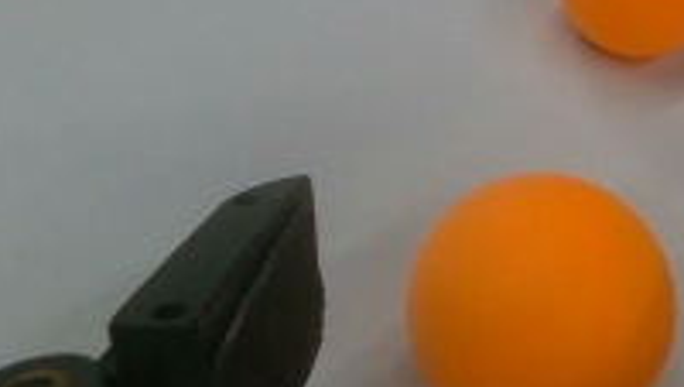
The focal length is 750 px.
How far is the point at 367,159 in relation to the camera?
0.508 ft

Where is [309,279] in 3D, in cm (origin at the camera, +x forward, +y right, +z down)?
(9.8, -0.4, 1.1)

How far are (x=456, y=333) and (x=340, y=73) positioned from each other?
3.43 inches

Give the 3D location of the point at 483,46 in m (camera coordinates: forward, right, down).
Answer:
(0.175, 0.034, -0.035)

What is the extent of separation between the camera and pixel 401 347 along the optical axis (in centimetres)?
12.9

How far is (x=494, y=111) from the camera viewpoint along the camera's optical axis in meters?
0.16

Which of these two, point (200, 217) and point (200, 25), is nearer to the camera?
point (200, 217)

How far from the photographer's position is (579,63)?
0.562 ft

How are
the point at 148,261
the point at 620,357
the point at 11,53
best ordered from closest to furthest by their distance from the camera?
the point at 620,357
the point at 148,261
the point at 11,53

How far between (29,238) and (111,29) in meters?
0.06

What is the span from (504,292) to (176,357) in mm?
42

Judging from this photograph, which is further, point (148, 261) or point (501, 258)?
point (148, 261)

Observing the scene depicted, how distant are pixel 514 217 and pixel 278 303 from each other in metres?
0.03

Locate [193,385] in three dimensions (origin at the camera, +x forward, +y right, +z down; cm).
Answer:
(7.0, -1.3, 1.7)

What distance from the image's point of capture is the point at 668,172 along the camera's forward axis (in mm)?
150

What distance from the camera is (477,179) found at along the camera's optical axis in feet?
0.49

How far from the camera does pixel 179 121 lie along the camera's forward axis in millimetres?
163

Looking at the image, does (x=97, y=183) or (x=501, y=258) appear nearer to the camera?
(x=501, y=258)

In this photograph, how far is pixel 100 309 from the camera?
0.448 feet

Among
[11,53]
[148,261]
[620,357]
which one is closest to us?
[620,357]

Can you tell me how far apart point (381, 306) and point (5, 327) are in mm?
62

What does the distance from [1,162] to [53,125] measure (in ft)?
0.04

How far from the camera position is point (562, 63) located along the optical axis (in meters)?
0.17
